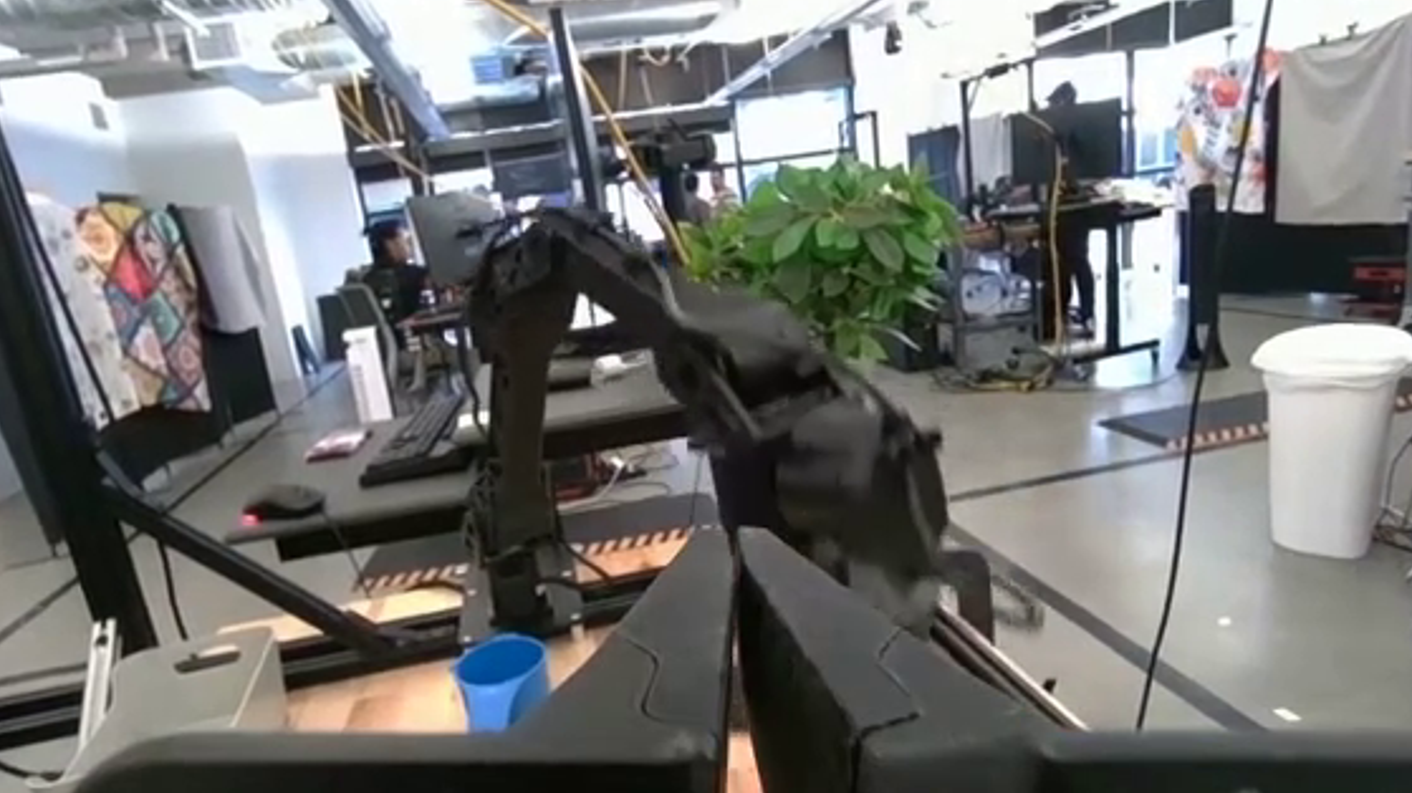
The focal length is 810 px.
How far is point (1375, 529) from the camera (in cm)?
242.7
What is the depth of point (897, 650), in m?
0.07
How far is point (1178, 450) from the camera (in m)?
3.38
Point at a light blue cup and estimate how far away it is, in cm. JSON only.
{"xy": [501, 670], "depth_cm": 70.9}
